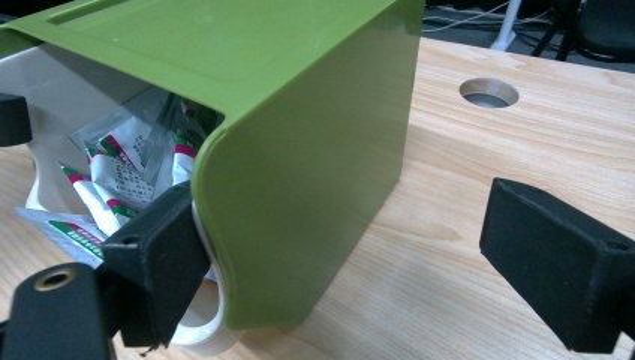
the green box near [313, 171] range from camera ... 0.115 m
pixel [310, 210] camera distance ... 0.125 m
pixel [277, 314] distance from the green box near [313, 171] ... 0.063 m
